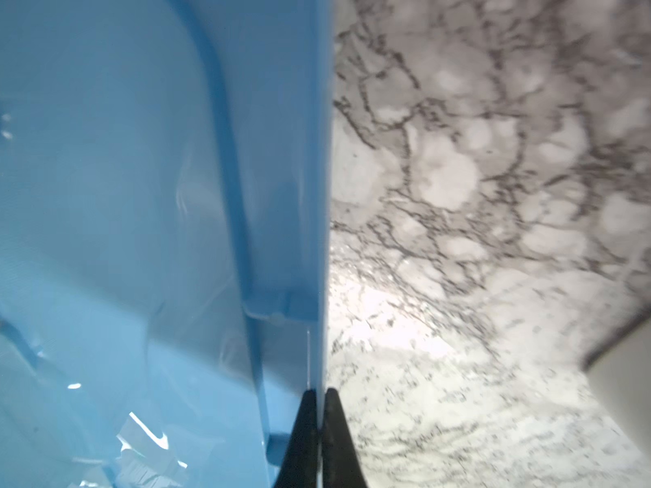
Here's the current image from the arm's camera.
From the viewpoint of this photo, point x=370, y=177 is 4.3 inches away.
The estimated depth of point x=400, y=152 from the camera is 4.2 inches.
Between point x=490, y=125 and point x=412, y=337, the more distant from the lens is point x=412, y=337.
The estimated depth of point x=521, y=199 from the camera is 4.7 inches.
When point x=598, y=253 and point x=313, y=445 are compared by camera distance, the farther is point x=598, y=253.
